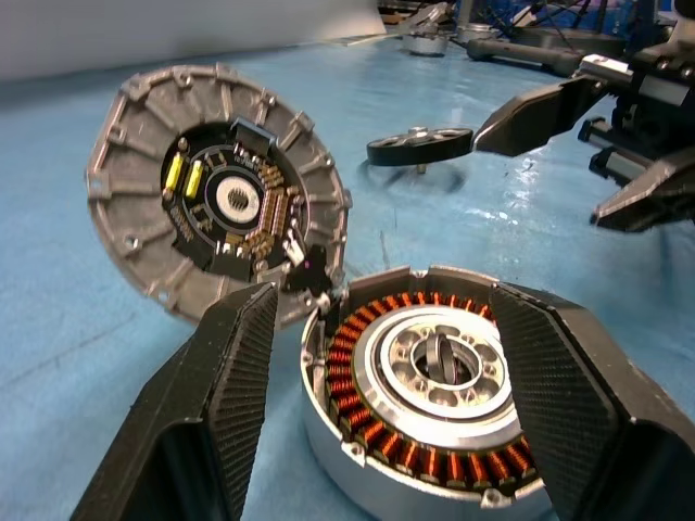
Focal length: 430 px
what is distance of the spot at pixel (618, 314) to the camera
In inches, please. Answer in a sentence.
The spot at pixel (618, 314) is at a depth of 8.2 in.

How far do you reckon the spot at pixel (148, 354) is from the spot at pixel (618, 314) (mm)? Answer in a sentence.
Between the spot at pixel (148, 354) and the spot at pixel (618, 314), the distance is 218 mm.

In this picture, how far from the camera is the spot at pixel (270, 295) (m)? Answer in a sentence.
The distance between the lens and the spot at pixel (270, 295) is 0.110 m.

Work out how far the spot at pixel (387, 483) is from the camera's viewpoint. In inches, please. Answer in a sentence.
From where the picture was taken, the spot at pixel (387, 483) is about 4.1 in away.

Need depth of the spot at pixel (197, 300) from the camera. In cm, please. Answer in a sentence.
The spot at pixel (197, 300) has a depth from the camera of 12.3 cm.

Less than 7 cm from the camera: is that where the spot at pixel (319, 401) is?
no

